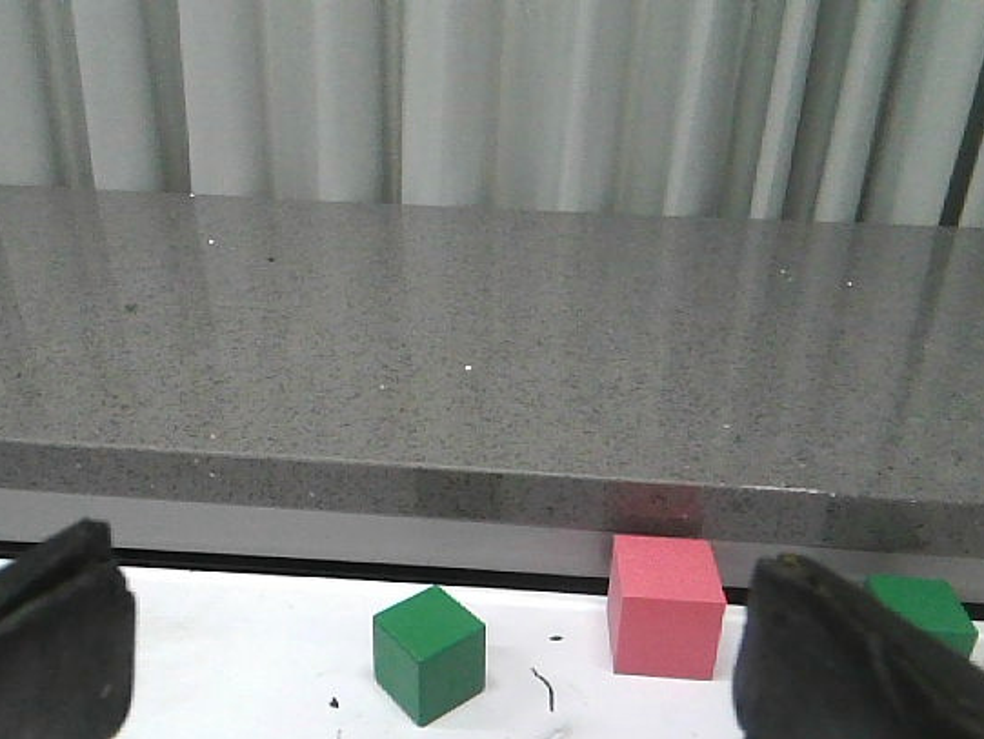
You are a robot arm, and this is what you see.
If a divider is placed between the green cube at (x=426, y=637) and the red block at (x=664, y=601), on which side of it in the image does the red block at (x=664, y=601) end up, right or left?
right

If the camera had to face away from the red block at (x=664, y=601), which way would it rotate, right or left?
left

